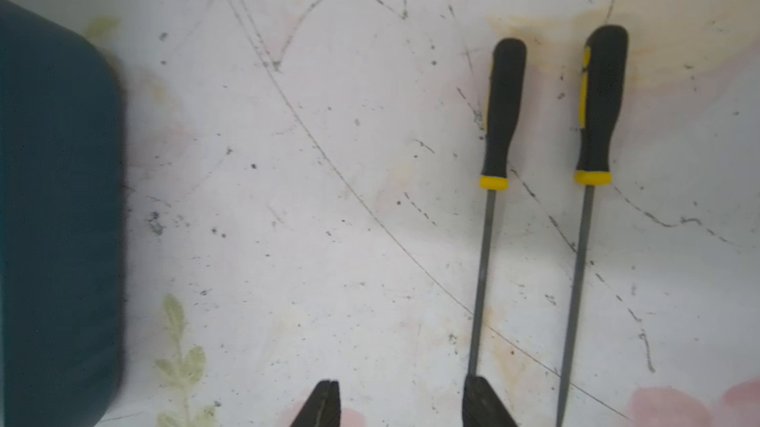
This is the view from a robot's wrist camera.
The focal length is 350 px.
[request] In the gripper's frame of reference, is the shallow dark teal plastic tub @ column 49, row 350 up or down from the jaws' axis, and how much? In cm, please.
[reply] down: 4.3 cm
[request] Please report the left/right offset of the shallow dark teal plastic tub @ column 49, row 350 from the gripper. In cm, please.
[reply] left: 16.4 cm
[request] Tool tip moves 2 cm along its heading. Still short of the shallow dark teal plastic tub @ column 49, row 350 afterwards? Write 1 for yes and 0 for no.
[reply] 1
